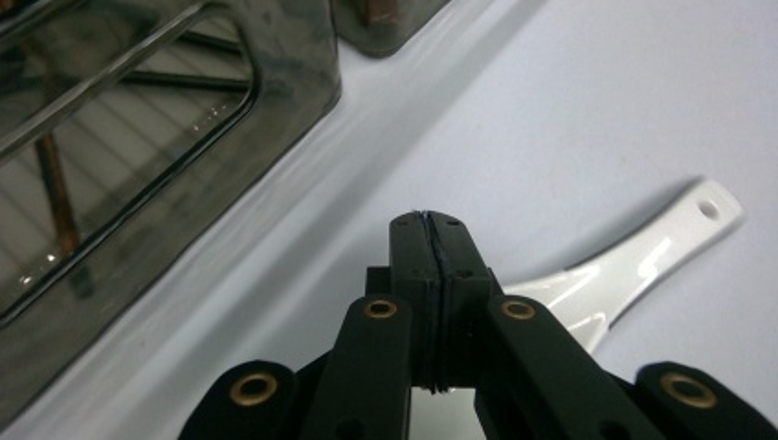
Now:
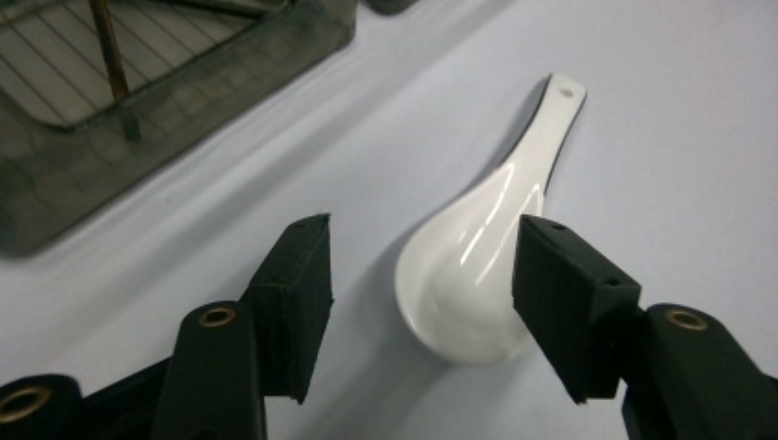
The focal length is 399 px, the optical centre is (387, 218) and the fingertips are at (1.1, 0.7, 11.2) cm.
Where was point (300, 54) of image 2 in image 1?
[280, 130]
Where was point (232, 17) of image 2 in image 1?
[198, 91]
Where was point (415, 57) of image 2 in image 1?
[417, 111]
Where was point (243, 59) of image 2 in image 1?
[216, 152]
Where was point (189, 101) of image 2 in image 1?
[156, 218]
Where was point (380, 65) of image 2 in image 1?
[376, 126]
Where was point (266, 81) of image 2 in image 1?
[244, 172]
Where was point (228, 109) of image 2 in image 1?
[203, 217]
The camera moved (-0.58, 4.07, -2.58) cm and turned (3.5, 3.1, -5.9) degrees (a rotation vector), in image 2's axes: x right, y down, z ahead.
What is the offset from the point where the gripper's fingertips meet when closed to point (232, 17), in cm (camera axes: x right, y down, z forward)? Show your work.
Same point in image 1: (198, 91)
Lens distortion: small
Without the rotation = (198, 91) rotated by (-3.5, -3.1, 5.9) degrees = (188, 95)
Disparity in y = 95 − 17 = 78 px
Pixels from centre = 95 − 218 = -123 px
Depth = (focal length × move down − pixels from centre × move ahead) ÷ disparity = (399 × 4.07 − (-123) × (-2.58)) ÷ 78 = (1623.93 − 317.34) ÷ 78 = 1306.59 ÷ 78 = 16.8 cm
Right of the camera = (x − centre x) × depth ÷ focal length = (232 − 387) × 16.8 ÷ 399 = -6.5 cm
Down from the camera = (y − centre y) × depth ÷ focal length = (17 − 218) × 16.8 ÷ 399 = -8.5 cm
Offset = (right, down, depth) − fingertips = (-6.5, -8.5, 16.8) − (1.1, 0.7, 11.2) = (-7.6, -9.2, 5.6) cm
Would the fingertips close on that exact spot? no
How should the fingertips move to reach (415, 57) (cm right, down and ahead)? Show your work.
Same point in image 1: (417, 111)
Lens distortion: small
Without the rotation = (417, 111) rotated by (-3.5, -3.1, 5.9) degrees = (405, 139)
Disparity in y = 139 − 57 = 82 px
Pixels from centre = 139 − 218 = -79 px
Depth = (focal length × move down − pixels from centre × move ahead) ÷ disparity = (399 × 4.07 − (-79) × (-2.58)) ÷ 82 = (1623.93 − 203.82) ÷ 82 = 1420.11 ÷ 82 = 17.3 cm
Right of the camera = (x − centre x) × depth ÷ focal length = (415 − 387) × 17.3 ÷ 399 = 1.2 cm
Down from the camera = (y − centre y) × depth ÷ focal length = (57 − 218) × 17.3 ÷ 399 = -7.0 cm
Offset = (right, down, depth) − fingertips = (1.2, -7.0, 17.3) − (1.1, 0.7, 11.2) = (0.1, -7.7, 6.1) cm
Would the fingertips close on that exact spot? no
